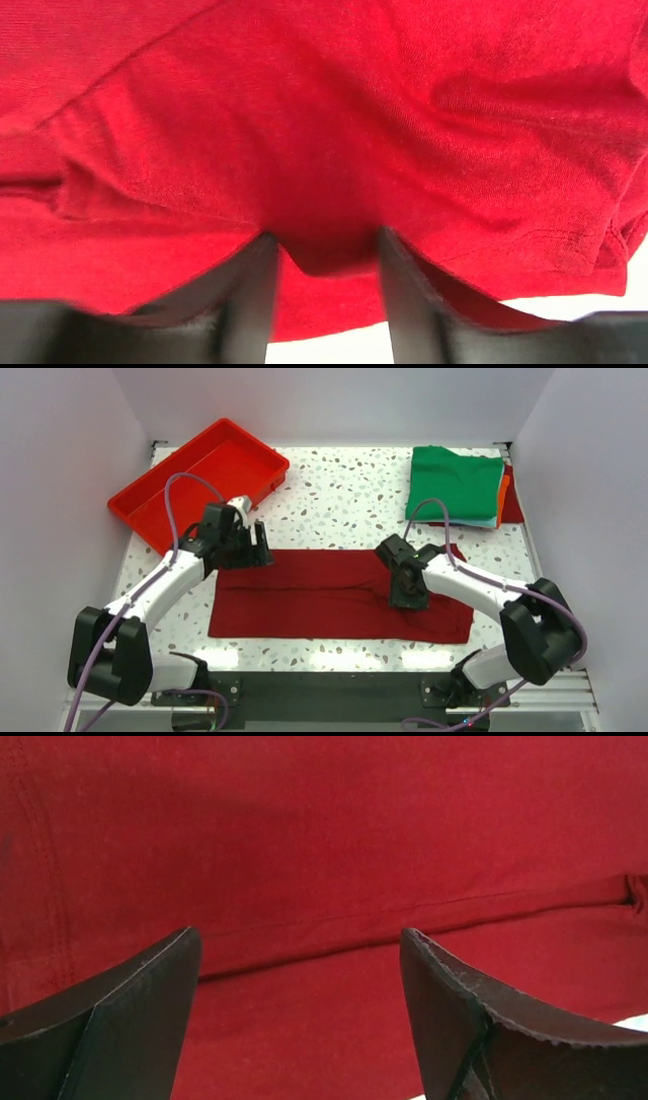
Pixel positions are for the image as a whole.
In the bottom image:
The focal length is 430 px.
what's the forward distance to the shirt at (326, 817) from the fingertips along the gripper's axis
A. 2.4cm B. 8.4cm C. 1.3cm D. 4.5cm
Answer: B
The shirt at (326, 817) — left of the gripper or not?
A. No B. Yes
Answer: A
